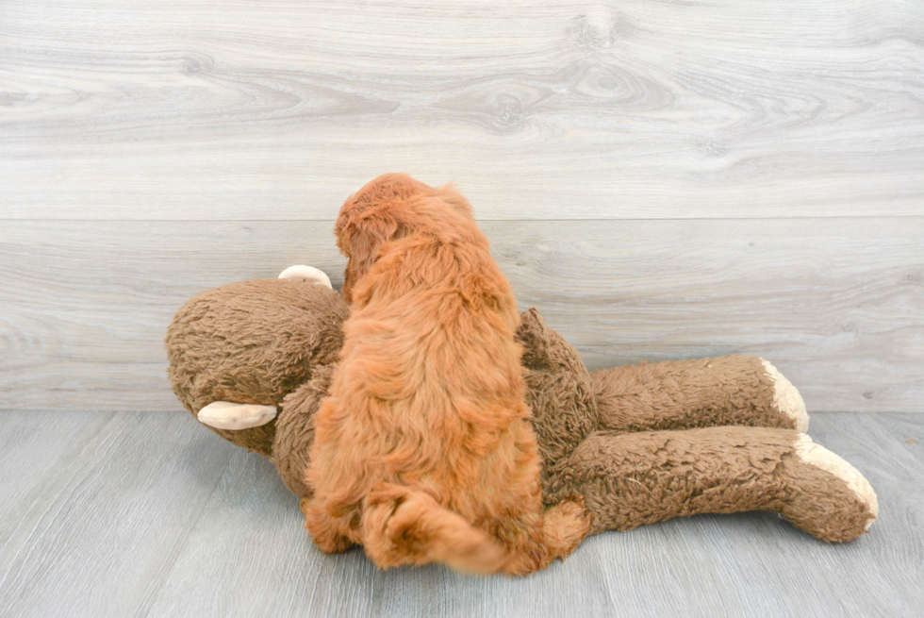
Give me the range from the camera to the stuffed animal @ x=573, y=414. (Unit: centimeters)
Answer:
59.0 cm
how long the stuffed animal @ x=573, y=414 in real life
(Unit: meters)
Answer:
0.560 m
